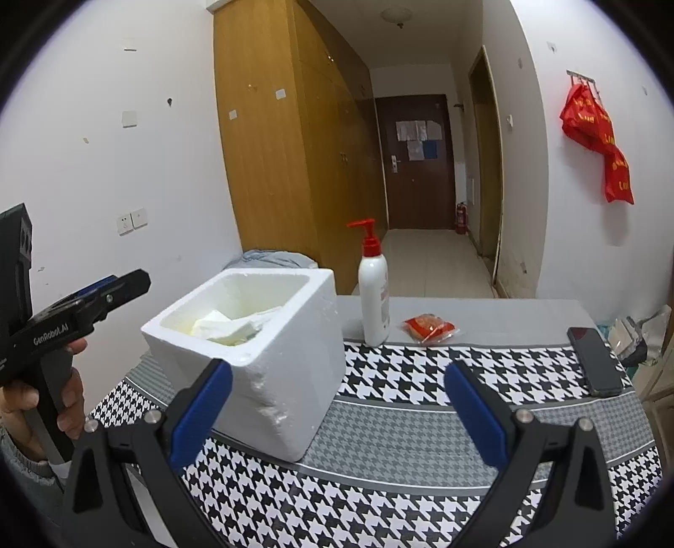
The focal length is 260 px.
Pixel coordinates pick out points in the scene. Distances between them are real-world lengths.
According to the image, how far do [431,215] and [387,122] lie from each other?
1.545 metres

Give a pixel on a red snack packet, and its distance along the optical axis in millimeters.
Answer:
(428,327), 402 millimeters

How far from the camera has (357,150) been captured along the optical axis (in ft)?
7.445

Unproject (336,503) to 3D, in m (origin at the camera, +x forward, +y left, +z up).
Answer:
(0.192, 0.001, -0.218)

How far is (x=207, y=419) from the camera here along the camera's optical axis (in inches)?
3.14

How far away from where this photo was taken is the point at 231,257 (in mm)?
1624

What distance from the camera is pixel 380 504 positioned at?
185mm

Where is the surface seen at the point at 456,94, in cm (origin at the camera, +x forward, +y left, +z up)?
(258.0, -167.3, 269.8)

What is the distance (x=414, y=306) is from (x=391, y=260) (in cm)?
231.1

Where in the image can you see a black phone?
(594,361)

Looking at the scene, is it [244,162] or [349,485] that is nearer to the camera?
[349,485]

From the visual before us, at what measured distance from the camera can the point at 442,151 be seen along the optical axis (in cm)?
308.4

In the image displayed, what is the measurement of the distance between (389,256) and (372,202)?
666 mm

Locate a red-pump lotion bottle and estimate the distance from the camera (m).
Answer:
[373,291], 0.372 m

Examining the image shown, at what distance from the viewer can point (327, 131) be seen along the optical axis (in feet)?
5.118

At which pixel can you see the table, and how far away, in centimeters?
[421, 422], 27.1 centimeters

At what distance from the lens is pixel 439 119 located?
9.396ft

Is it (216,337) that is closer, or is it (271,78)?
(216,337)

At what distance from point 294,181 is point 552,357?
1.436m

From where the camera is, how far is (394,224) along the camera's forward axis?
381.9 cm

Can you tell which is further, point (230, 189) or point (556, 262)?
point (230, 189)
